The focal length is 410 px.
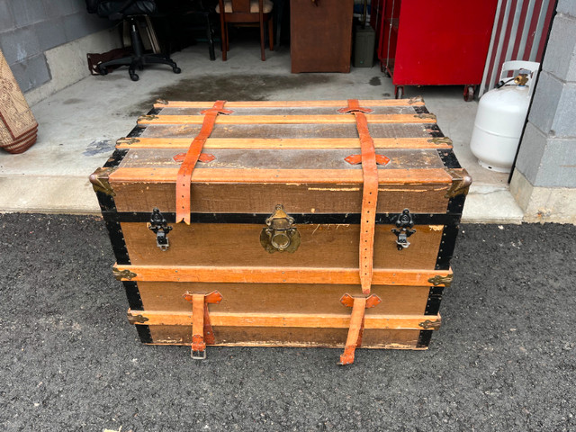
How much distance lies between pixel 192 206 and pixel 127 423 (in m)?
1.00

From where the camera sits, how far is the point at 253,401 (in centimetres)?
189

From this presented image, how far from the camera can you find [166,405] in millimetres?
1878

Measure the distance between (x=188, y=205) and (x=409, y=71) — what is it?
3831 mm

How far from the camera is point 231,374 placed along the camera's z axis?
6.63 feet

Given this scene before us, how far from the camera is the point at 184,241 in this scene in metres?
1.83

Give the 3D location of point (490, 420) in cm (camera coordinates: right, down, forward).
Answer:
(88, 89, 179)

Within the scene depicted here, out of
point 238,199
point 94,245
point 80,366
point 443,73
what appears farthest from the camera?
point 443,73

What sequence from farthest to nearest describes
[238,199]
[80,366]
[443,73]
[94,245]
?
[443,73] → [94,245] → [80,366] → [238,199]

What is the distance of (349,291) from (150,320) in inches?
39.4

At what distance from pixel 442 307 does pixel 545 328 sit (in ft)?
1.75

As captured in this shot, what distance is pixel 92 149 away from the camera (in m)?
3.90

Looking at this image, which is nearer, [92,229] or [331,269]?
[331,269]

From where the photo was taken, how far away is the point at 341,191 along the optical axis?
1.64 meters

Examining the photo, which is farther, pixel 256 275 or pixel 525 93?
pixel 525 93

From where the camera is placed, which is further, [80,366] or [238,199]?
[80,366]

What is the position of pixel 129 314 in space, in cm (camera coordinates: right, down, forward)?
(-79, 49, 205)

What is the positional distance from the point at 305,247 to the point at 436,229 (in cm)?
56

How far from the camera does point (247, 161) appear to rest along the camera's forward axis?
1788 millimetres

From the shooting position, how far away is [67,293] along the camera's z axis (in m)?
2.54

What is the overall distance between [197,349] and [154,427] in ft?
1.24

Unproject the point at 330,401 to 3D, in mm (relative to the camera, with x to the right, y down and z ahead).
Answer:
(196, 852, 1893)

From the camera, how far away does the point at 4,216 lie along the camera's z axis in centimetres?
325
